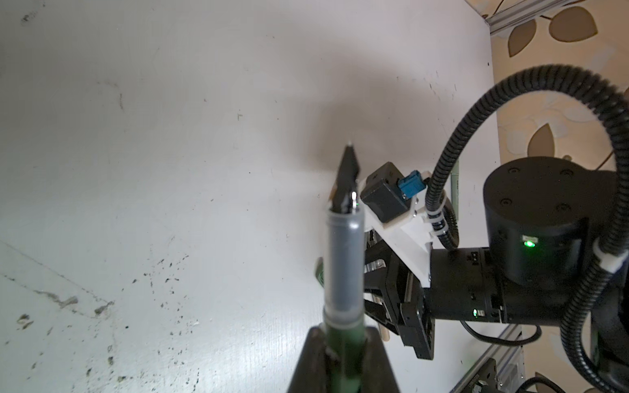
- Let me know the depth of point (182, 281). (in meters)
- 0.217 meters
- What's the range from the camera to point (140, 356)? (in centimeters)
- 20.1 centimeters
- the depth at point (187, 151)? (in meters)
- 0.223 meters
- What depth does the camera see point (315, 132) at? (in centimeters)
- 29.7 centimeters
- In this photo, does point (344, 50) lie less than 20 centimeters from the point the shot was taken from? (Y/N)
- N
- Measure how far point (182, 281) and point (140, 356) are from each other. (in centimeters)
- 4.9 centimeters
